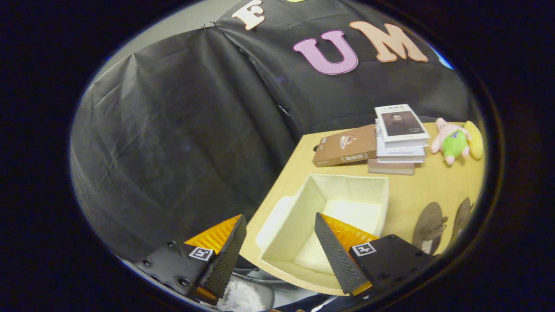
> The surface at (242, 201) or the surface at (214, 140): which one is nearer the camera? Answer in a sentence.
Of the surface at (242, 201) and the surface at (214, 140), nearest the camera position is the surface at (214, 140).
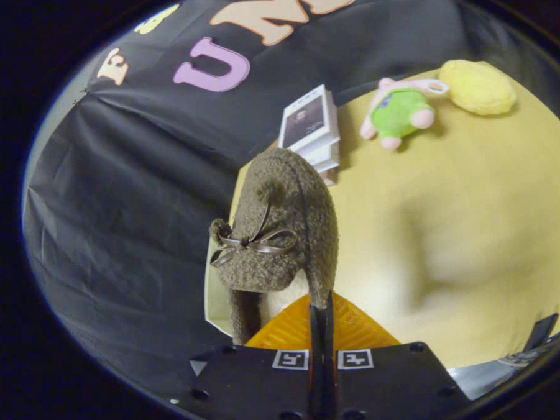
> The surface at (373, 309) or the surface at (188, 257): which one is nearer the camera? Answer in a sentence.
Of the surface at (373, 309) and the surface at (188, 257), nearest the camera position is the surface at (373, 309).
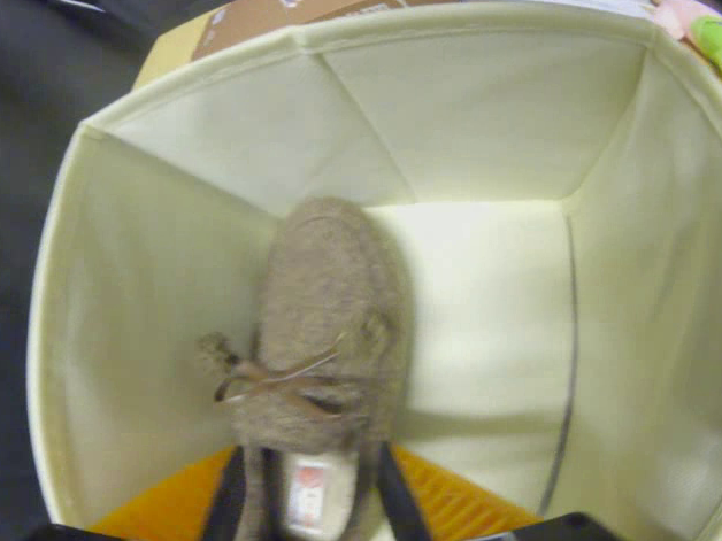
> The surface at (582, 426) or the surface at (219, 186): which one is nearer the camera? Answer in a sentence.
Of the surface at (582, 426) and the surface at (219, 186), nearest the camera position is the surface at (582, 426).
